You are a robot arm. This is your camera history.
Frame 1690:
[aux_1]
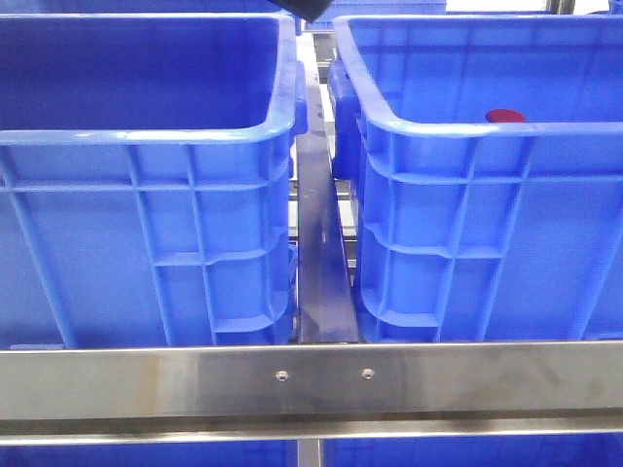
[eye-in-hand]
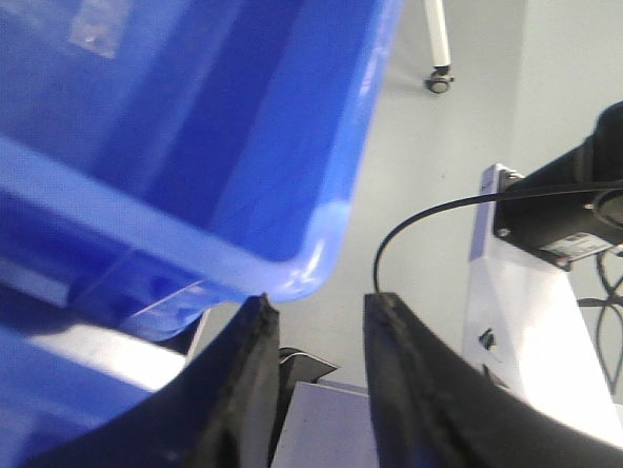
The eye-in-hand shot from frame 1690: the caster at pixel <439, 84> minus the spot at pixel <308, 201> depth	1.450 meters
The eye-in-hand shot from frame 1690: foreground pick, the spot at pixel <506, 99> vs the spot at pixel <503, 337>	the spot at pixel <503, 337>
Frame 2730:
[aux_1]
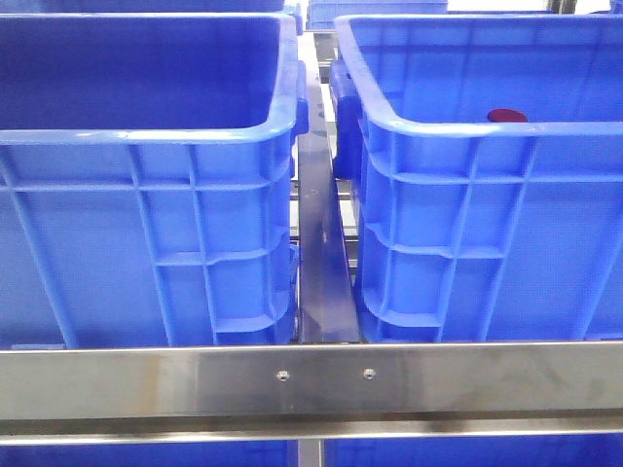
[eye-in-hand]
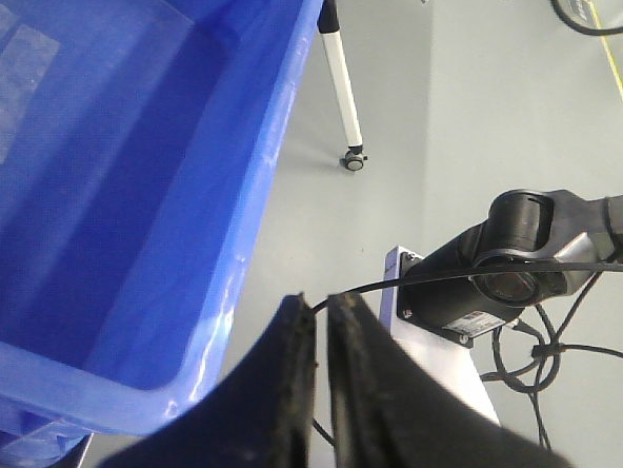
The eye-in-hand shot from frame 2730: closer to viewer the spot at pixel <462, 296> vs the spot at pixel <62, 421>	the spot at pixel <62, 421>
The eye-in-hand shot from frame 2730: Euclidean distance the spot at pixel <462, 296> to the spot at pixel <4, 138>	0.383 meters
